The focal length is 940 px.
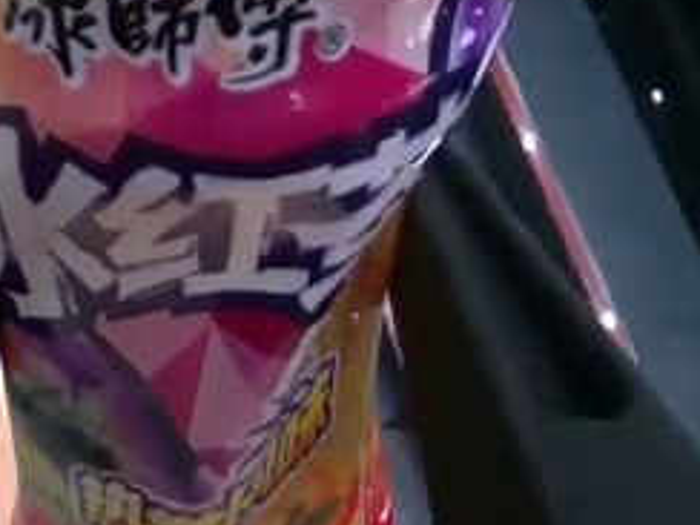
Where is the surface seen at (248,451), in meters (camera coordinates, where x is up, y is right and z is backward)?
(-0.020, -0.011, -0.102)

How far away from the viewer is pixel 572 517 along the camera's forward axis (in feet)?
0.248

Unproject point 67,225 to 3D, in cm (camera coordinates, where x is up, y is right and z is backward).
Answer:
(0.3, -2.3, -7.4)

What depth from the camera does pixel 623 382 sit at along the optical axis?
3.45 inches

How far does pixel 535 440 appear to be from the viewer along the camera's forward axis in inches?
3.19

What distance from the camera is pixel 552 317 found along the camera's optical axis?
0.093 meters

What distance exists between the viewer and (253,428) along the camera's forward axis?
9.9 cm

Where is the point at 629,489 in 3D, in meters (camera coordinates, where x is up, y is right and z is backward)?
(-0.017, 0.020, -0.079)

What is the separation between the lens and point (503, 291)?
9.6 cm

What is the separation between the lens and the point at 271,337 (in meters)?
0.089

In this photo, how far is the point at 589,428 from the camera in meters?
0.083

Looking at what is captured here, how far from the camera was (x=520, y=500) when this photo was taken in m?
0.080
